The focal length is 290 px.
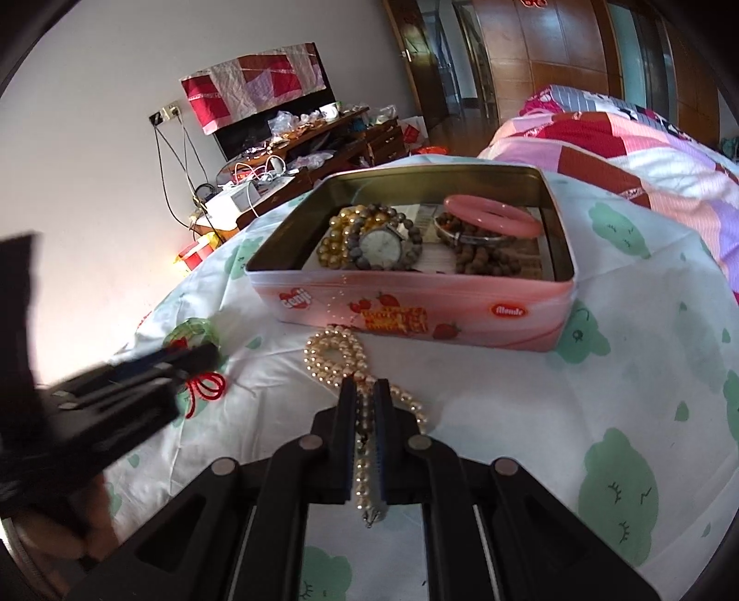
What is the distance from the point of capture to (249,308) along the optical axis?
222 mm

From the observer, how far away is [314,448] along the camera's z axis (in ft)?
0.246

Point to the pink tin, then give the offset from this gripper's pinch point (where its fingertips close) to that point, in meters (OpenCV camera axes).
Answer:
[416,315], offset (0.027, -0.037, 0.014)

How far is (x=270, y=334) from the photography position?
0.196 meters

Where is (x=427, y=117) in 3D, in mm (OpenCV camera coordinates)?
(736, -2155, 2481)

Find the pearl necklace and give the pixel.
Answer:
(335, 358)

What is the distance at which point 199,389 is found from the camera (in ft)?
0.563

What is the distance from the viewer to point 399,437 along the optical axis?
0.082 meters

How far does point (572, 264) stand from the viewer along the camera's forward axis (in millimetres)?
104

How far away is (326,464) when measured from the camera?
0.237ft

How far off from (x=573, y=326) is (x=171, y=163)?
1572mm

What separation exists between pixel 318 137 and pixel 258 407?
1.617 metres

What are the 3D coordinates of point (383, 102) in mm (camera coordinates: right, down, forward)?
(205, -1878, 1986)

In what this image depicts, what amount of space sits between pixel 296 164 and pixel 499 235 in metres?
1.289

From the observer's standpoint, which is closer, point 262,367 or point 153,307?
point 262,367

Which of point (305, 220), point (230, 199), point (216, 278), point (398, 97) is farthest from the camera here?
point (398, 97)

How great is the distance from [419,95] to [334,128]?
5.502 ft

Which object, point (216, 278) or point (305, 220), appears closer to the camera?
point (305, 220)

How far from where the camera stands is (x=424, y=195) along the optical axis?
0.793 feet
